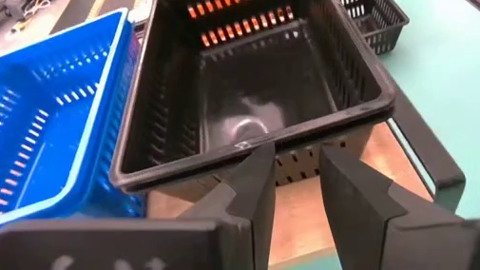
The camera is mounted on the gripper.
Does the end effector need a leftward or rightward shift to align with the blue basket at pixel [44, 100]?
left
Is the fingertip distance to the black basket at pixel [259, 74] shorter than 30cm? (Y/N)
Y
How far is the blue basket at pixel [44, 100] from me, looking through this camera? A rough figure will do.
about 24cm
